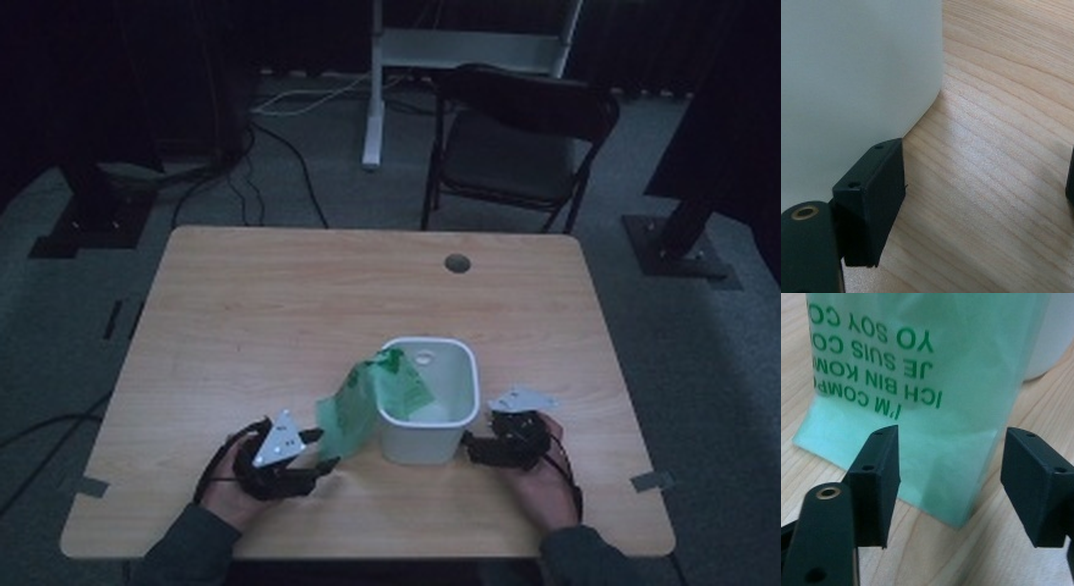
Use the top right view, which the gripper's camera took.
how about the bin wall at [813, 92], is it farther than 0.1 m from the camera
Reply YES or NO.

NO.

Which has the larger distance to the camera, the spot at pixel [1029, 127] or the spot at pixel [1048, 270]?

spot at pixel [1029, 127]

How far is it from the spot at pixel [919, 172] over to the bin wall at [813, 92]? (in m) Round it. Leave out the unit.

0.05

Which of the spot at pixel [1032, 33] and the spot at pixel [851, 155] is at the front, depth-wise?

spot at pixel [851, 155]

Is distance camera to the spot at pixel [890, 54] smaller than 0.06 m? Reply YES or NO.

NO.

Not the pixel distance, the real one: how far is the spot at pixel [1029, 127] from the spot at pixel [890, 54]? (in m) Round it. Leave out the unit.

0.07

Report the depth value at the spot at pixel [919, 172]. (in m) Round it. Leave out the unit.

0.11

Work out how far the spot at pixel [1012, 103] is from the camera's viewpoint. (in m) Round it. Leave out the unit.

0.13

